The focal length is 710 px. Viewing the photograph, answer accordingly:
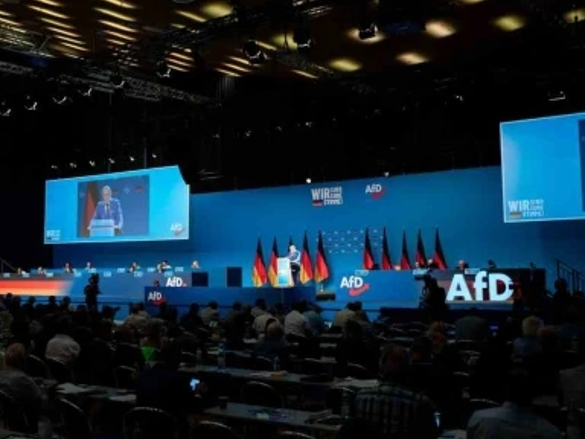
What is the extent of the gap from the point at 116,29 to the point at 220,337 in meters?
6.69

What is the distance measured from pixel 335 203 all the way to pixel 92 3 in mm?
9602

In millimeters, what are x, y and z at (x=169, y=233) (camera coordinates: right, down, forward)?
(-3578, 424, 20278)

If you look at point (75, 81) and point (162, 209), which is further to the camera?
point (162, 209)

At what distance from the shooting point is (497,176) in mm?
17833

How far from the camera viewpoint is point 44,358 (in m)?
8.13

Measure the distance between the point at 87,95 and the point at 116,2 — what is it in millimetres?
4343

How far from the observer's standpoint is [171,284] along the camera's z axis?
65.3ft

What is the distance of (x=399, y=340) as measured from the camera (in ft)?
32.8

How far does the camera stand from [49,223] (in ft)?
77.2

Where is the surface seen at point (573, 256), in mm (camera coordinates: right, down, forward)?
(6277, 836, 16957)

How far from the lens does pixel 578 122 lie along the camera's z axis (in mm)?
15204

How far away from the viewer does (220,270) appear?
21.5 m

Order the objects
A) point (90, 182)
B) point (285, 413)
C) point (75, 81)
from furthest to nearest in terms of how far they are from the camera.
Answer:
point (90, 182), point (75, 81), point (285, 413)

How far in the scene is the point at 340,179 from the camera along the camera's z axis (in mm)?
19843

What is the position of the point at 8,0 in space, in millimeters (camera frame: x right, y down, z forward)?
(-5123, -3959, 12152)

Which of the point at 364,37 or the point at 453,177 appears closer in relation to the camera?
the point at 364,37

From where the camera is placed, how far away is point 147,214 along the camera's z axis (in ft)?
68.7

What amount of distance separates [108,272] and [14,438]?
56.7 ft

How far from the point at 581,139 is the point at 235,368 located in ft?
32.8

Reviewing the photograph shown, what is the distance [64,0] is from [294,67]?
5995mm

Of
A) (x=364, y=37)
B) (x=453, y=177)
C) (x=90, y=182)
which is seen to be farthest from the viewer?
(x=90, y=182)

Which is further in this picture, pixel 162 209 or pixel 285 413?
pixel 162 209
